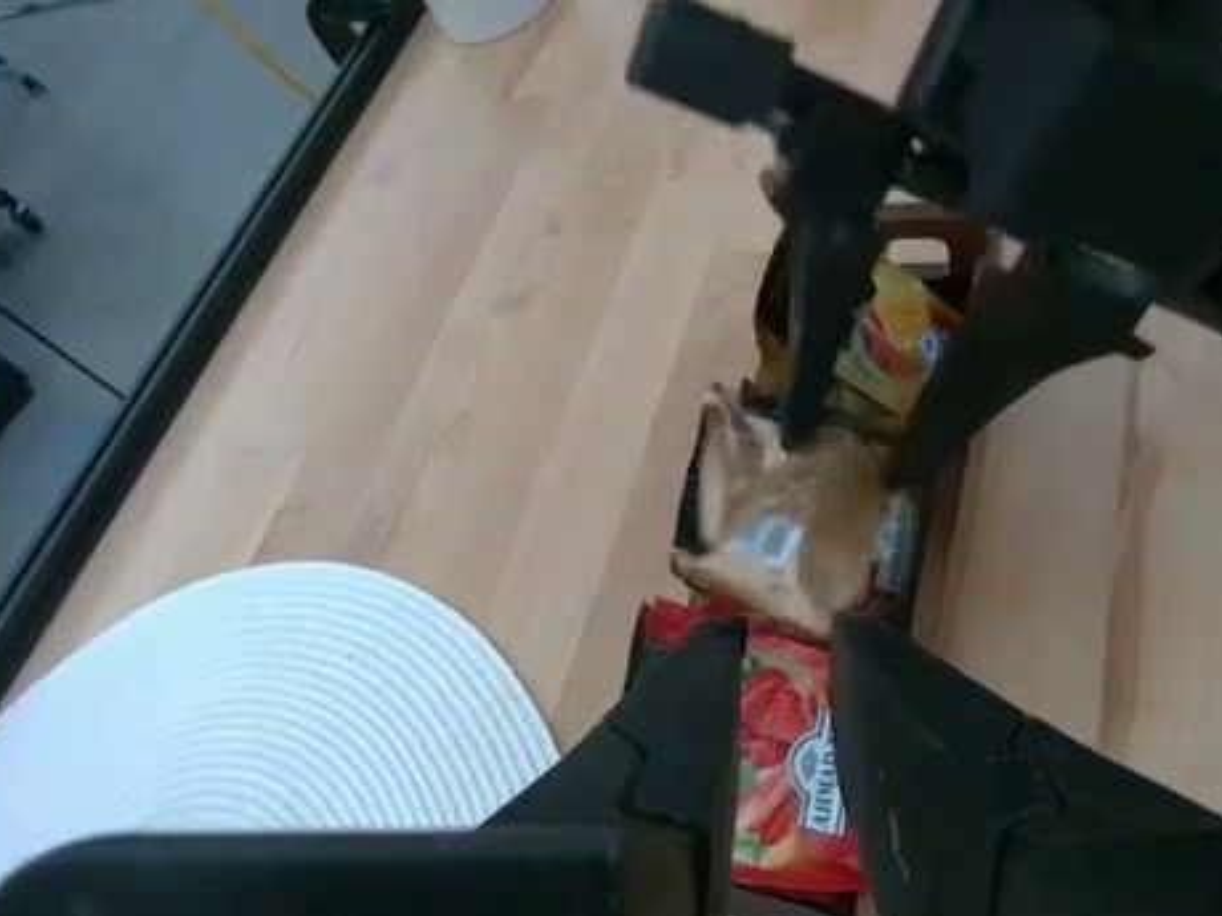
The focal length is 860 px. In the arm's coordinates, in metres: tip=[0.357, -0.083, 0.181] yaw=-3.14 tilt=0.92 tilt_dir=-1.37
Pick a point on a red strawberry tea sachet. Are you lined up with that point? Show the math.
Red strawberry tea sachet: pixel (798, 853)
Going straight down, the gripper lands at: (881, 853)
Gap right in the image ~ -0.018 m
Gap up in the image ~ -0.007 m
Image right, in the arm's axes = (cos(yaw), sin(yaw)) = (cos(-3.14), sin(-3.14)) = (-1.000, -0.002)
Image up, in the arm's axes = (-sin(yaw), cos(yaw)) = (0.002, -1.000)
Move = gap right * image right + gap up * image up = -0.018 * (-1.000, -0.002) + (-0.007) * (0.002, -1.000) = (0.018, 0.007) m
Target = tip + move = (0.357, -0.083) + (0.018, 0.007) = (0.375, -0.076) m
Length of the move = sqrt(0.018**2 + 0.007**2) = 0.019 m
Lined up (within 0.02 m)? 0.019 < 0.02, so yes
